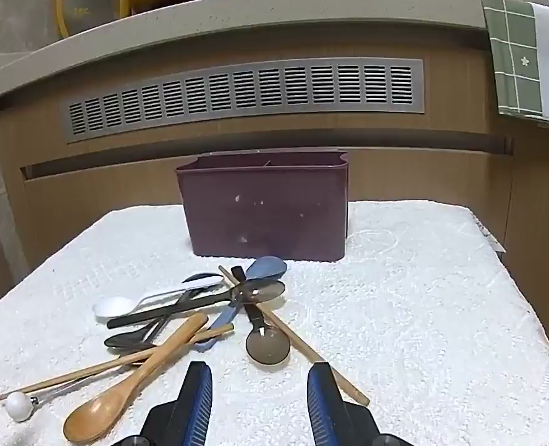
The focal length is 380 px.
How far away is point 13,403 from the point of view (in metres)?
0.20

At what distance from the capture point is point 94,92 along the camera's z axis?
22.24 inches

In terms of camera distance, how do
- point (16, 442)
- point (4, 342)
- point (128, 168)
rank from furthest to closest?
point (128, 168), point (4, 342), point (16, 442)

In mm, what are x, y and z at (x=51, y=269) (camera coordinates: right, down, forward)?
(-294, 54, 437)

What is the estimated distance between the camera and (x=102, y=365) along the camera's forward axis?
250 mm

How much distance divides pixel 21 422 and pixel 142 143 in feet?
1.55

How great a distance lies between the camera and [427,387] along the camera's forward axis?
22.5 cm

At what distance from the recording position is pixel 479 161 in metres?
0.51

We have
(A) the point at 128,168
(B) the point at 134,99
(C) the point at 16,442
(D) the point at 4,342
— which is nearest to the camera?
(C) the point at 16,442

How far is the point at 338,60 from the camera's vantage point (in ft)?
1.64

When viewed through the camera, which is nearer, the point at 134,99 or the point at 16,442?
the point at 16,442

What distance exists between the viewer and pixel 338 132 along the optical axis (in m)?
0.54

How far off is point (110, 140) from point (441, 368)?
58.5cm

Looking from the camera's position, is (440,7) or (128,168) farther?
(128,168)

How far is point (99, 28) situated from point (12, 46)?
349 mm

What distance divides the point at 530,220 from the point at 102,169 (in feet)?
2.39

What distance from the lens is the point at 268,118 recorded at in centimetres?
54.6

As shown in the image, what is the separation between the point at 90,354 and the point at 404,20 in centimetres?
53.6

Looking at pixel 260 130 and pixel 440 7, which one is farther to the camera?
pixel 260 130

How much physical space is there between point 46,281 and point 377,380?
393 millimetres

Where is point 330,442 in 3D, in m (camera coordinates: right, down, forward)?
(0.014, 0.051, 0.078)

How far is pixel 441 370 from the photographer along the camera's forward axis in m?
0.24

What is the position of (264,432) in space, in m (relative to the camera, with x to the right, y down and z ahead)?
(-0.005, 0.125, 0.204)
